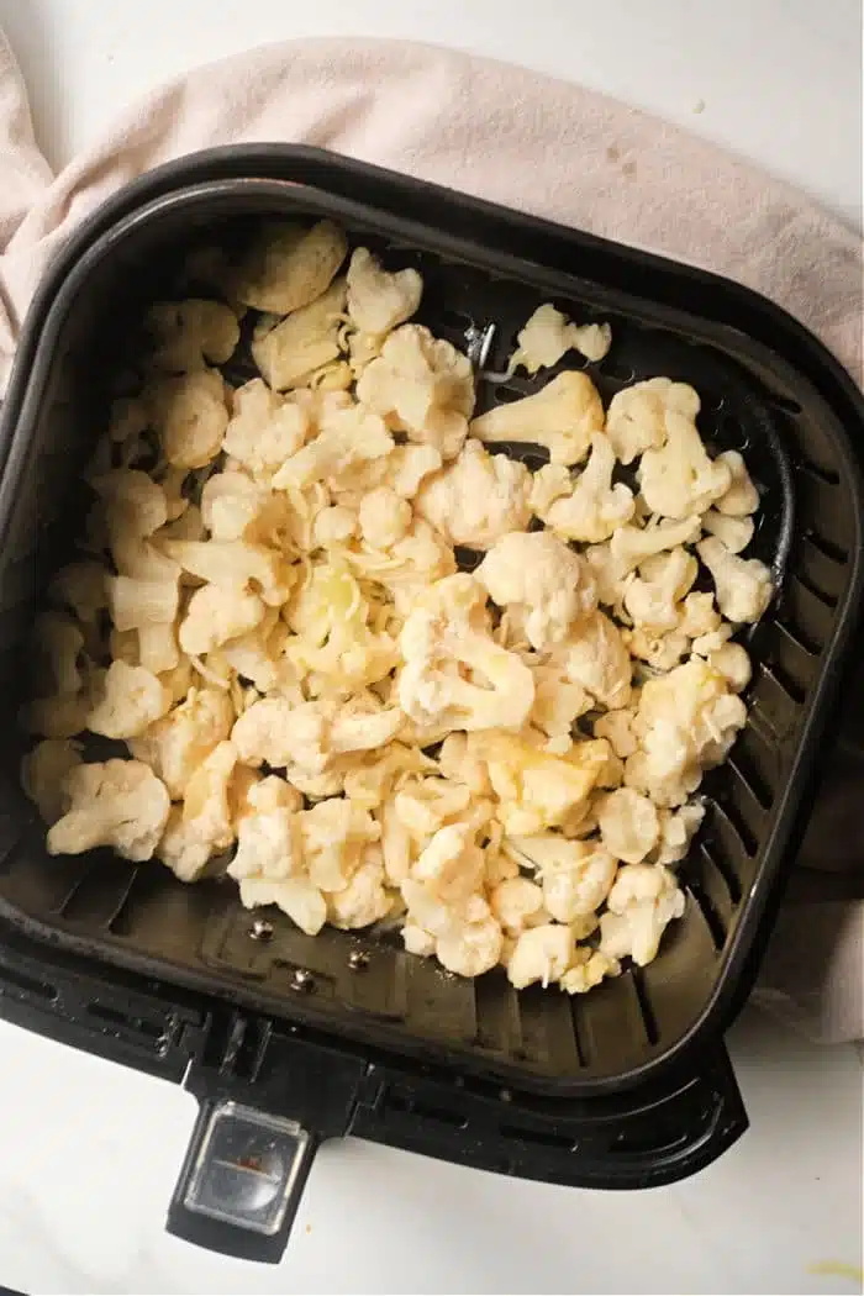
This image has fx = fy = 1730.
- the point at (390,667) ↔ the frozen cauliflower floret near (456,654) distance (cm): 2.2
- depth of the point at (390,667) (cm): 52.1
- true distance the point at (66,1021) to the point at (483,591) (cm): 17.4
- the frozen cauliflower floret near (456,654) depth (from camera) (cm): 51.1
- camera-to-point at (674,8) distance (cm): 50.7
